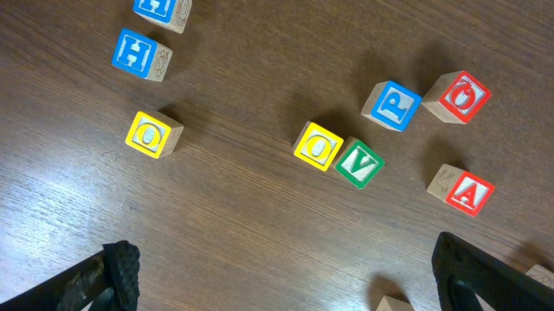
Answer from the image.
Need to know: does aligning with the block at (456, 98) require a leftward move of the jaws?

no

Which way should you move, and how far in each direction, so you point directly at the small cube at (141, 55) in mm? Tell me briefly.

Roughly 105 millimetres left and 47 millimetres up.

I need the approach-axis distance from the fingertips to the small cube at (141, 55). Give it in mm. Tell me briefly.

The small cube at (141, 55) is 157 millimetres ahead.

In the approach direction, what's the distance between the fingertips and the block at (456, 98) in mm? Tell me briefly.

About 141 millimetres along the axis.

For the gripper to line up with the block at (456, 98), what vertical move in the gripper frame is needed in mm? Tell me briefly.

Move 18 millimetres up.

